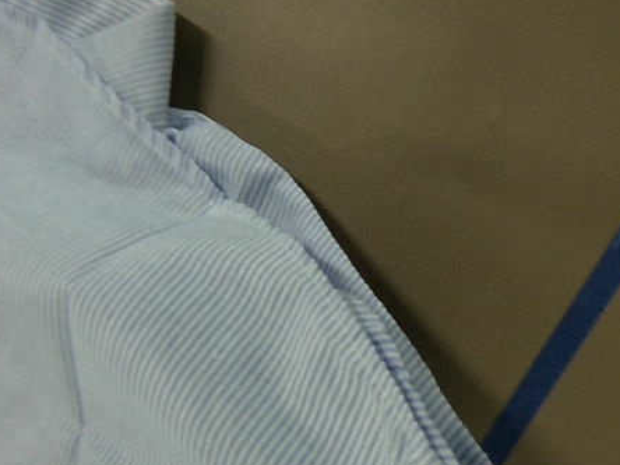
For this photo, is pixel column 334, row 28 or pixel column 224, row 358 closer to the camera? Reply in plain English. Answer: Between pixel column 334, row 28 and pixel column 224, row 358, the lens is nearest to pixel column 224, row 358.
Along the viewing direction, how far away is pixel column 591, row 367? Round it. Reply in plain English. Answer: In camera coordinates, pixel column 591, row 367 has a depth of 22 cm.
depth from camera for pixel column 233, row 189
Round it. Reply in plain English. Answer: From the viewpoint of this photo, pixel column 233, row 189 is 23 cm away.
